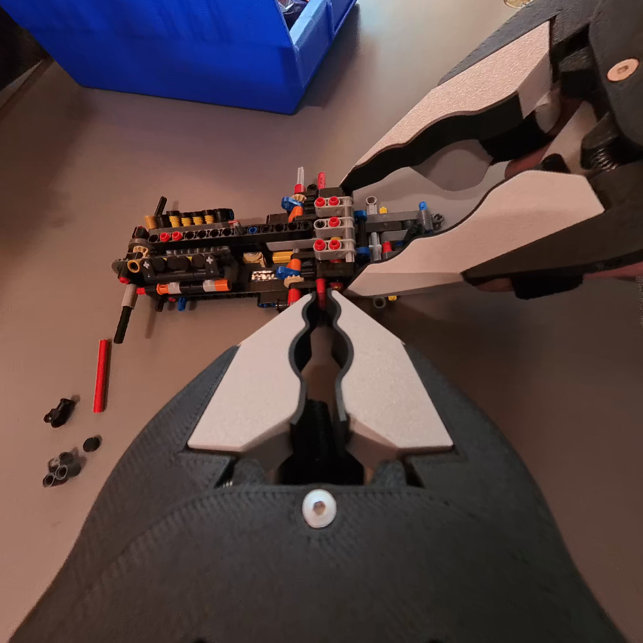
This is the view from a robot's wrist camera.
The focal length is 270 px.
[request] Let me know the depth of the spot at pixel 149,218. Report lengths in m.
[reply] 0.174 meters
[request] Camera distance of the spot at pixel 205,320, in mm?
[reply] 183 millimeters
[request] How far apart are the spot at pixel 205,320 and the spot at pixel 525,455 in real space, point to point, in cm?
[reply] 19.8 centimeters
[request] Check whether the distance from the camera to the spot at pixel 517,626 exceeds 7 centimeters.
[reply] no
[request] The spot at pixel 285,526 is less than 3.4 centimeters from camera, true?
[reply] no
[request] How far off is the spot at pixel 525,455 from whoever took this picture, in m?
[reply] 0.134 meters
